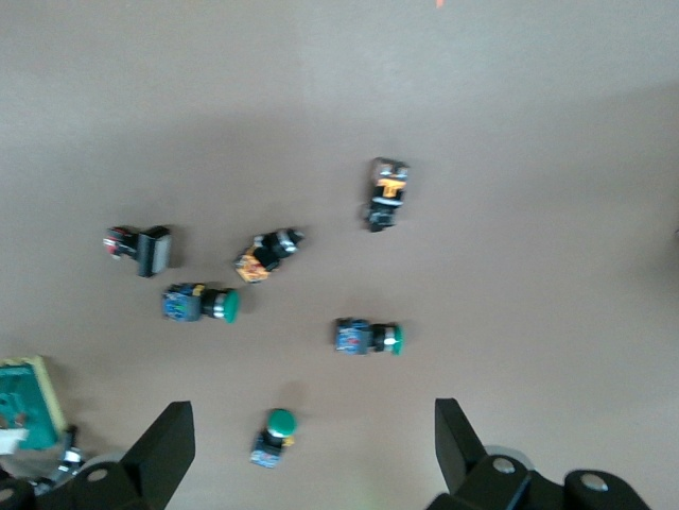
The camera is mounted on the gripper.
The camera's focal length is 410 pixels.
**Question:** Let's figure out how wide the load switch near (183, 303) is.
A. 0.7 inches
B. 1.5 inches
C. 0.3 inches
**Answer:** B. 1.5 inches

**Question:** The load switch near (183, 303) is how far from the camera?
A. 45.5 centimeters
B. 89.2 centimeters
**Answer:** A. 45.5 centimeters

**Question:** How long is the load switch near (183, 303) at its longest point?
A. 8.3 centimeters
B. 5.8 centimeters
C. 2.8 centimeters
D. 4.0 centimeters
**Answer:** A. 8.3 centimeters

